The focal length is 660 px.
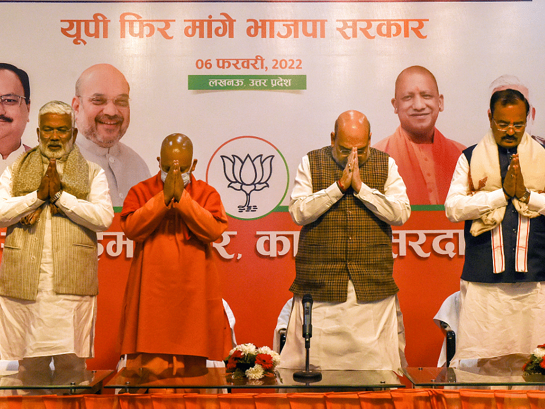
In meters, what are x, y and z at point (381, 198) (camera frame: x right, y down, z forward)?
(0.60, -0.03, 3.63)

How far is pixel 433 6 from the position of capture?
4.82 m

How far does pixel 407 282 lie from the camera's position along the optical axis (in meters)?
4.88

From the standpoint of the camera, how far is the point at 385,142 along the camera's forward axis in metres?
4.86

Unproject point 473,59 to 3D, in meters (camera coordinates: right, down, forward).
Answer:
(1.48, -1.07, 4.82)

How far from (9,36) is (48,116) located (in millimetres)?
1498

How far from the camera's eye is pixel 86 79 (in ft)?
15.9

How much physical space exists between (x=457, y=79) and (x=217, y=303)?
252cm

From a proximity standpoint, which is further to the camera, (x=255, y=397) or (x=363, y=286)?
(x=363, y=286)

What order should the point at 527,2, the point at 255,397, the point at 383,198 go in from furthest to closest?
1. the point at 527,2
2. the point at 383,198
3. the point at 255,397

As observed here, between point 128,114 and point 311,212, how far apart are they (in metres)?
1.92

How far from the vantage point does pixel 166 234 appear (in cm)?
363

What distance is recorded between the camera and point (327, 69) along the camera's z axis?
4.87 m

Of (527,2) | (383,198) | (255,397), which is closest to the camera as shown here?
(255,397)

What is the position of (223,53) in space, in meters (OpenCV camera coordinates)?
(-0.37, -1.12, 4.88)

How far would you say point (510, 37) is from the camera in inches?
189

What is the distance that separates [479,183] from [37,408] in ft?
8.52

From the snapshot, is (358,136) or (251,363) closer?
(251,363)

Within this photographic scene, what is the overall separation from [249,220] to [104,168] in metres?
1.13

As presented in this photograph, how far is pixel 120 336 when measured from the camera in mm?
3688

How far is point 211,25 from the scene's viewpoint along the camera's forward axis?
4873 millimetres

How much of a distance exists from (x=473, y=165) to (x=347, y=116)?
0.80 metres

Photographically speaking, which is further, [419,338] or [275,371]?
[419,338]
